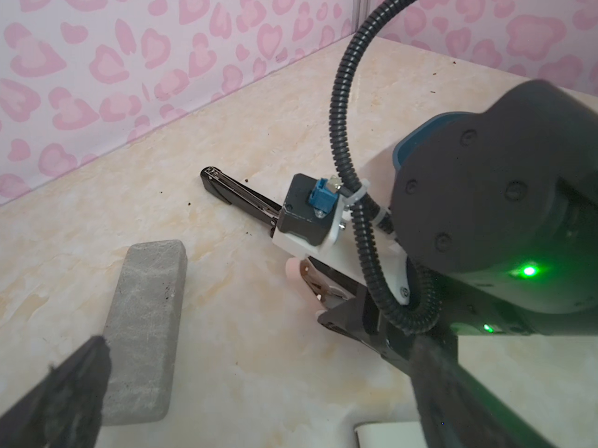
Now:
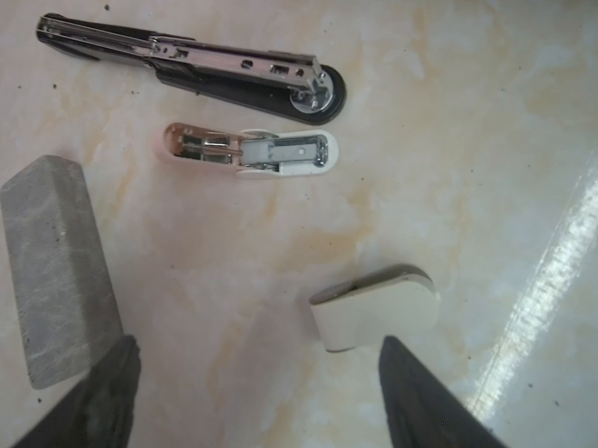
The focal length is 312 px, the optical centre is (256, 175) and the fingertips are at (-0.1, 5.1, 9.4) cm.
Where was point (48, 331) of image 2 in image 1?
[125, 365]
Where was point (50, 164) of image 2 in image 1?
[181, 247]
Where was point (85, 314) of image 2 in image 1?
[164, 364]
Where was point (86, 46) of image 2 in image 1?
[231, 194]
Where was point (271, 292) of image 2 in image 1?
[316, 416]
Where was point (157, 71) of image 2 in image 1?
[273, 229]
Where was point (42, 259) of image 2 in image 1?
[146, 306]
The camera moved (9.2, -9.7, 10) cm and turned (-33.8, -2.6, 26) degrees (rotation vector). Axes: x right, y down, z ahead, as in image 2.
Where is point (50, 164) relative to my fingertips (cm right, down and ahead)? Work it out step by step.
Same point in image 1: (181, 247)
Lens distortion: small
With the camera's turn undone = (181, 247) rotated by (33.8, 2.6, -26) degrees = (192, 87)
Disparity in x = 192 - 50 = 142 px
Pixels from centre = 192 - 256 = -64 px
Depth = (focal length * move right - pixels from centre * move ahead) / disparity = (312 * 9.2 - (-64) * 10) / 142 = (2870.4 - (-640)) / 142 = 3510.4 / 142 = 24.7 cm
Right of the camera = (x - centre x) * depth / focal length = (50 - 256) * 24.7 / 312 = -16.3 cm
Down from the camera = (y - centre y) * depth / focal length = (164 - 175) * 24.7 / 312 = -0.9 cm
From the fingertips = (right, down, depth) - fingertips = (-16.3, -0.9, 24.7) - (-0.1, 5.1, 9.4) = (-16.2, -6.0, 15.3) cm
Between the fingers? no
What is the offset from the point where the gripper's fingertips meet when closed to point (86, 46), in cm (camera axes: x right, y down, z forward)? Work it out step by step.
Same point in image 1: (231, 194)
Lens distortion: small
With the camera's turn undone = (231, 194) rotated by (33.8, 2.6, -26) degrees = (209, 8)
Disparity in x = 209 - 86 = 123 px
Pixels from centre = 209 - 256 = -47 px
Depth = (focal length * move right - pixels from centre * move ahead) / disparity = (312 * 9.2 - (-47) * 10) / 123 = (2870.4 - (-470)) / 123 = 3340.4 / 123 = 27.2 cm
Right of the camera ≈ -14.8 cm
Down from the camera ≈ -10.5 cm
From the fingertips = (right, down, depth) - fingertips = (-14.8, -10.5, 27.2) - (-0.1, 5.1, 9.4) = (-14.7, -15.6, 17.8) cm
Between the fingers? no
